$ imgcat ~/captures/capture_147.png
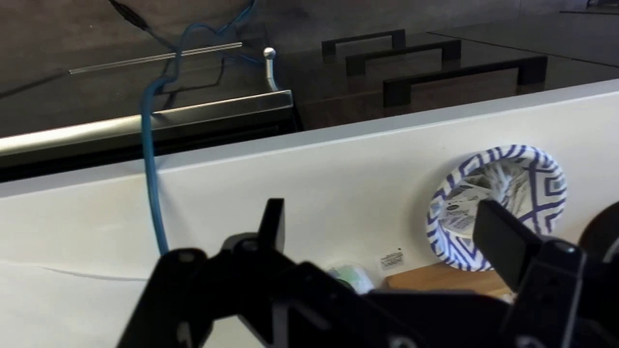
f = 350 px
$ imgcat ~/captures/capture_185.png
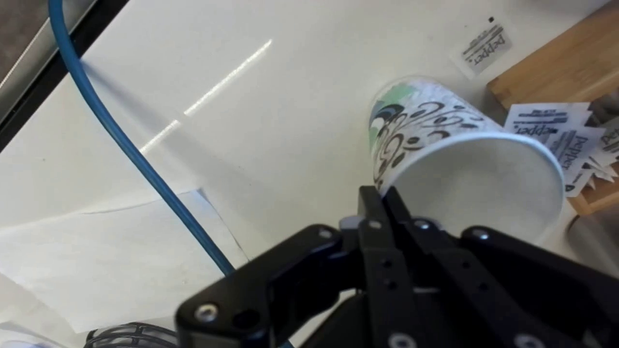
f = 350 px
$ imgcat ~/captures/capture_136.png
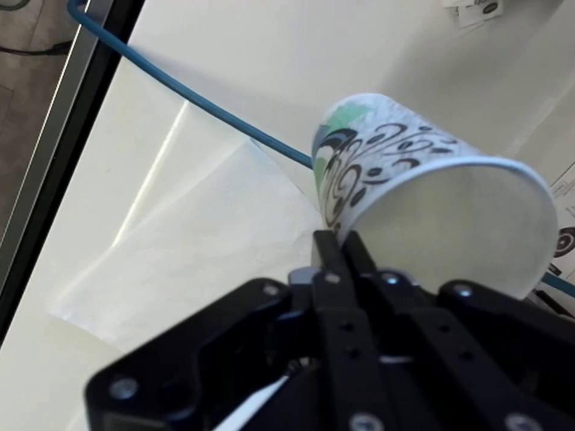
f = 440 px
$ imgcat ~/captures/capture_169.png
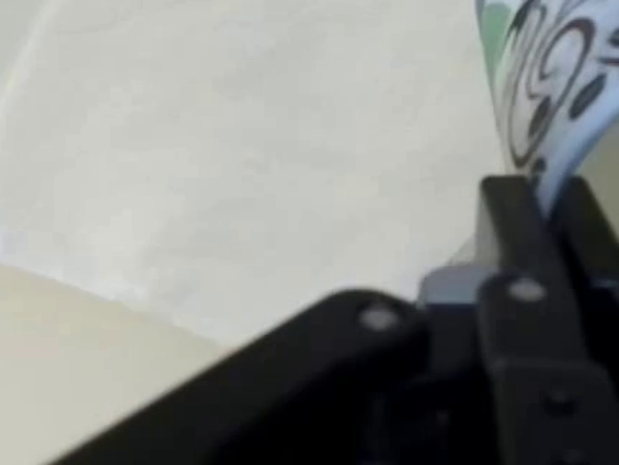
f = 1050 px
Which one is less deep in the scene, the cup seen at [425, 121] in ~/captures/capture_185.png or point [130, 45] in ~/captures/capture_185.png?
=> the cup seen at [425, 121] in ~/captures/capture_185.png
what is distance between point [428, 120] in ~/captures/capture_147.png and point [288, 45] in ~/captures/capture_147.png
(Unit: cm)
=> 89.5 centimetres
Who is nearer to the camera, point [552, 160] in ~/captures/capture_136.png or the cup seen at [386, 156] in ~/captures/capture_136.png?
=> the cup seen at [386, 156] in ~/captures/capture_136.png
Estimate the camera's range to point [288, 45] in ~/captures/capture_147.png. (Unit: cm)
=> 115.3 centimetres
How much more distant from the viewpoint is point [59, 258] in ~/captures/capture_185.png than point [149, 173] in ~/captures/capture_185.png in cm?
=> 13.0 centimetres
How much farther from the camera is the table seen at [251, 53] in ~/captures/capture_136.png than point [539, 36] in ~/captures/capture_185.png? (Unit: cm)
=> 14.6 centimetres
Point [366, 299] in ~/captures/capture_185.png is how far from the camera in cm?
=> 8.6 centimetres
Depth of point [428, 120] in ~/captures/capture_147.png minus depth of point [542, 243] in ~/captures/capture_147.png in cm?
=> 24.2 centimetres
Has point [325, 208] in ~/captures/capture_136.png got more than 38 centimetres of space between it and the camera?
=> nope
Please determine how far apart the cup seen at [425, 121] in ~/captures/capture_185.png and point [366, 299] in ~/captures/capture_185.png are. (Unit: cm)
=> 10.5 centimetres
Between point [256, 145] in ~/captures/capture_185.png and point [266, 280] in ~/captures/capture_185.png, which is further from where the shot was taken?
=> point [256, 145] in ~/captures/capture_185.png
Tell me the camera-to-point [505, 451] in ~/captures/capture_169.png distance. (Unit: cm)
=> 9.3 centimetres
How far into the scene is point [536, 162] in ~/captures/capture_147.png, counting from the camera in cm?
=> 35.2 centimetres
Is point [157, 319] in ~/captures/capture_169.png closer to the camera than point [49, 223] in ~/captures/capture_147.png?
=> nope
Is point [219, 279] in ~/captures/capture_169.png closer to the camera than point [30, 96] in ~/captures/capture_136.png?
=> yep
